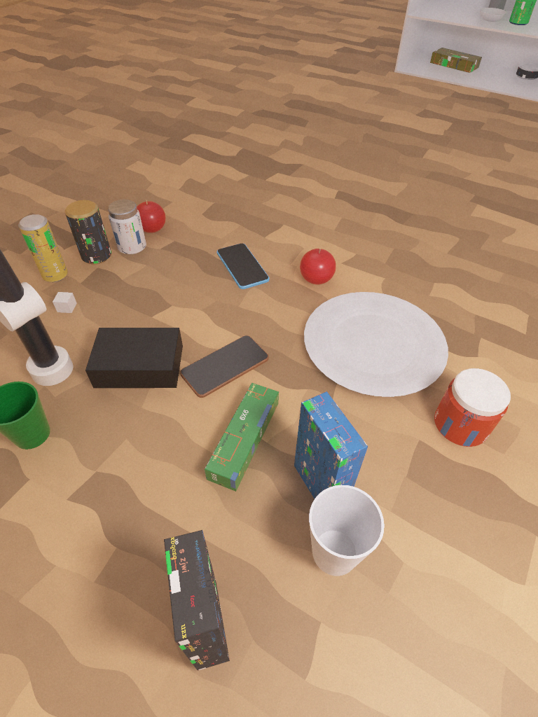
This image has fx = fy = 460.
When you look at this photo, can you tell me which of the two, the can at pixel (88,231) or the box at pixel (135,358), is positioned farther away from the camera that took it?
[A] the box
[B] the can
[B]
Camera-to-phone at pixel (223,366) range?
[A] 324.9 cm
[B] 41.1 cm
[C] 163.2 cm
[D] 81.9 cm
[D]
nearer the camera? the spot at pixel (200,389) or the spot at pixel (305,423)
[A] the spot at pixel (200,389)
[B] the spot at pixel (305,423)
[B]
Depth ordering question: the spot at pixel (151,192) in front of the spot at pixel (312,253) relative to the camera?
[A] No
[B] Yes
[A]
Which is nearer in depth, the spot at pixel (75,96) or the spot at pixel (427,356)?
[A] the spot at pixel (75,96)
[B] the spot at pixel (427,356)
[B]
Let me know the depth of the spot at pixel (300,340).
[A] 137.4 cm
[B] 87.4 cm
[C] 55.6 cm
[B]
